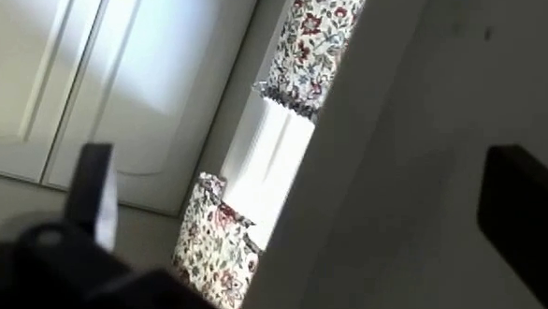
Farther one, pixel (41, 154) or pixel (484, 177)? Pixel (41, 154)
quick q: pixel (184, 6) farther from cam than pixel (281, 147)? Yes
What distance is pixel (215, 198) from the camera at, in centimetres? 149 cm
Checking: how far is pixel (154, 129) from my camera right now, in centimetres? 174 cm
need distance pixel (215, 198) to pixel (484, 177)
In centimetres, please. 134 cm
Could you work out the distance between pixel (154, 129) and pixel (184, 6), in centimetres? 33 cm
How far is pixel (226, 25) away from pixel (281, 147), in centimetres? 47 cm
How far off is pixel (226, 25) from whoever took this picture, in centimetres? 174 cm
